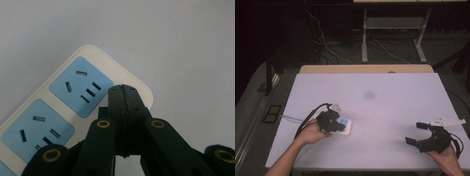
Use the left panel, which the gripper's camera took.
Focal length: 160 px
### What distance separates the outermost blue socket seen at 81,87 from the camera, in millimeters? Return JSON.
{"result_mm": 112}

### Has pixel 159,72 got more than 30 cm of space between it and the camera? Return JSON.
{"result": false}

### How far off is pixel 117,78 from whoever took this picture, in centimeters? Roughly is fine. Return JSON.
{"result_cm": 12}

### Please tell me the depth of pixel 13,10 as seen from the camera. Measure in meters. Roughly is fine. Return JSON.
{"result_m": 0.15}

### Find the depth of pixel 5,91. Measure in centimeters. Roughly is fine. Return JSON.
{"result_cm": 13}

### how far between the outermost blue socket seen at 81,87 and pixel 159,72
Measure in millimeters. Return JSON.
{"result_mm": 85}

